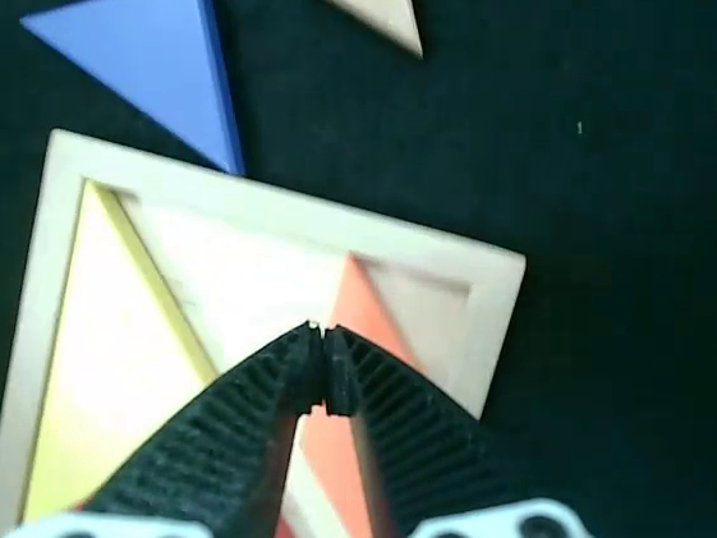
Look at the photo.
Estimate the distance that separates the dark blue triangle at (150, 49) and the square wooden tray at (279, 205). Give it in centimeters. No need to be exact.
5
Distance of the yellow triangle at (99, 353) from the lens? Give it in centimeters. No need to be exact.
15
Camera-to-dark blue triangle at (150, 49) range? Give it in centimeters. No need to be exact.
14
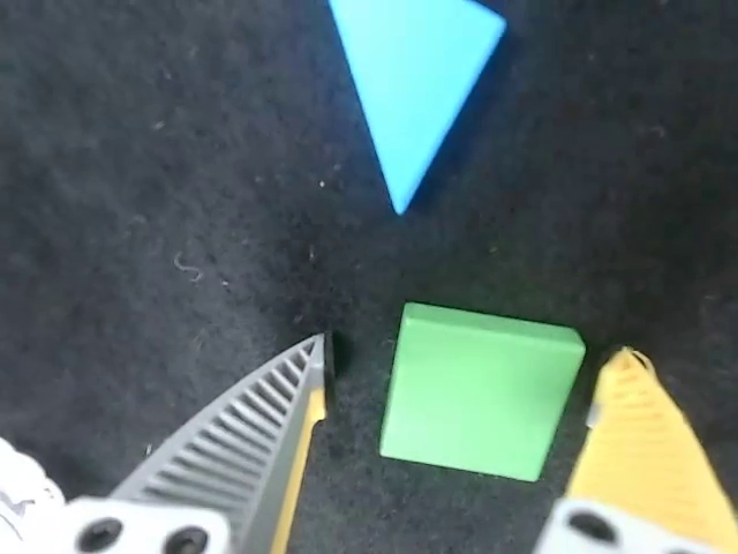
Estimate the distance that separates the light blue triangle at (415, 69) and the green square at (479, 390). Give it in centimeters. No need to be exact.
6
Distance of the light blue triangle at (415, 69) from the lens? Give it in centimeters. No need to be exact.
8
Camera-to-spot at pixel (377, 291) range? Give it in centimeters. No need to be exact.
11
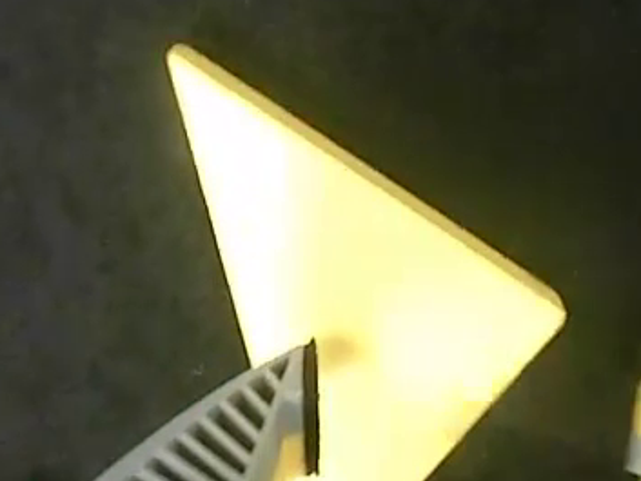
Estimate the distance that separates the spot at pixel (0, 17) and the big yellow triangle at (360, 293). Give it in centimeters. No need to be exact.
6
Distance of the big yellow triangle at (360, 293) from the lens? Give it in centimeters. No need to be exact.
12
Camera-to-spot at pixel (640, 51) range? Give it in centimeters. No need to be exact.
11
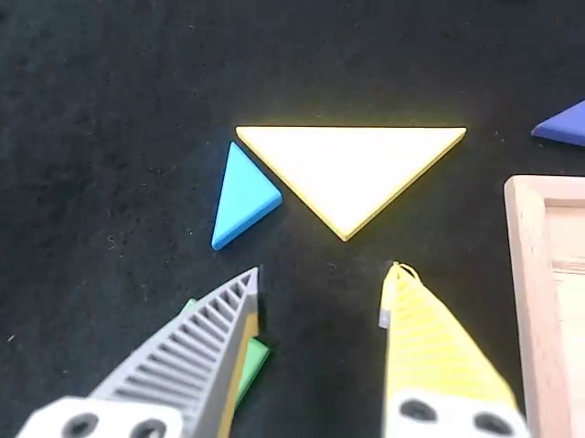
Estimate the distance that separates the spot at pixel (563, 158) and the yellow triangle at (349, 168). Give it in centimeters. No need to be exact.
9
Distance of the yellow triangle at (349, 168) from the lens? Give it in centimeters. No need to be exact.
17
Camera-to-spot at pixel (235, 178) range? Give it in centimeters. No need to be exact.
17
